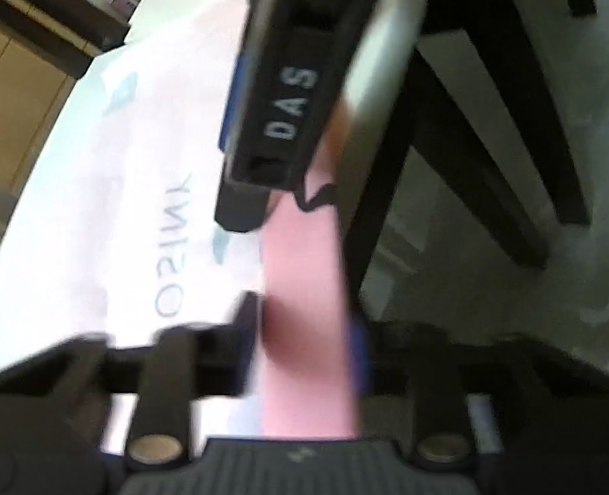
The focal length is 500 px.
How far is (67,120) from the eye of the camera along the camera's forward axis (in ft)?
1.428

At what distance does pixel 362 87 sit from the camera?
20.7 centimetres

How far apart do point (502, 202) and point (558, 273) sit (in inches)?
9.45

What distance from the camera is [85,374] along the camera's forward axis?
0.083m

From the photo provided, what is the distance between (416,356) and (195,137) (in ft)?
0.701

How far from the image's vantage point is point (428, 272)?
717 mm

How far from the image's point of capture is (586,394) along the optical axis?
7.7 cm

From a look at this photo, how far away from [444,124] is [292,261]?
0.200 metres

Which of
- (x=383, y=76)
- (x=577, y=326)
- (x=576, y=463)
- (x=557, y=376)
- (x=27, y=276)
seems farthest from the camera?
(x=577, y=326)

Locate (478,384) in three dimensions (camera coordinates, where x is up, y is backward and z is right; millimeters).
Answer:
(-28, -93, 35)

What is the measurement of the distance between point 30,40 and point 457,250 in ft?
2.020

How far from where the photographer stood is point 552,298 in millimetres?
594

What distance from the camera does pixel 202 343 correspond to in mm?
109

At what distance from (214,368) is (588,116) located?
71.5 centimetres

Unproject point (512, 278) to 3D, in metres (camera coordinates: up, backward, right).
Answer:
(-0.048, -0.638, 0.286)

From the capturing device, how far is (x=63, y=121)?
17.51 inches

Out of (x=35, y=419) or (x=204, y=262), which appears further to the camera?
(x=204, y=262)

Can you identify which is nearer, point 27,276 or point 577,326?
point 27,276

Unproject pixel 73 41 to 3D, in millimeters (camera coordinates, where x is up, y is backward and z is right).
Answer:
(203, -427, -236)

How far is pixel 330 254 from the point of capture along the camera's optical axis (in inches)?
6.04

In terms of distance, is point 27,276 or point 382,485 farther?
point 27,276

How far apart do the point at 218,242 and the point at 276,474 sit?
177mm

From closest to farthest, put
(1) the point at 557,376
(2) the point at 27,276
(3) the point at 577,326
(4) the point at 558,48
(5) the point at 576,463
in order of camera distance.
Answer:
(5) the point at 576,463 → (1) the point at 557,376 → (2) the point at 27,276 → (3) the point at 577,326 → (4) the point at 558,48
